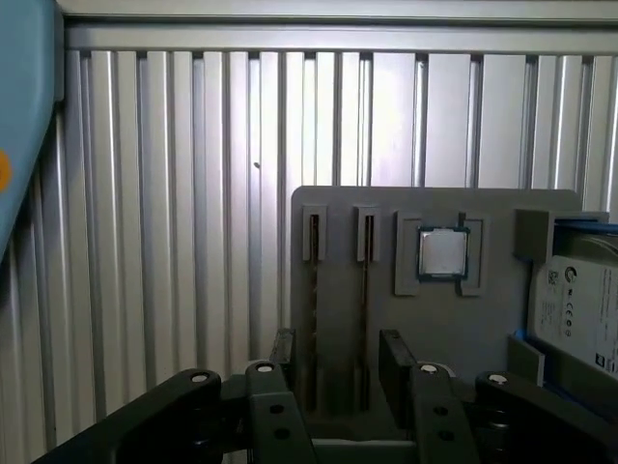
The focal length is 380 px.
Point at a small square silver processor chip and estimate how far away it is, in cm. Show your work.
Position in the image: (442, 246)
Opposite edges: (443, 228), (443, 277)
Size in pixels = 277 − 228 = 49 px
True size ≈ 3.4 cm
Depth = focal length × true size / size in pixels = 380 × 3.4 / 49 = 26.4 cm
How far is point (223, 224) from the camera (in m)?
0.28
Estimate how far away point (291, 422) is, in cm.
8.4
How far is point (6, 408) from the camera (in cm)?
29.2
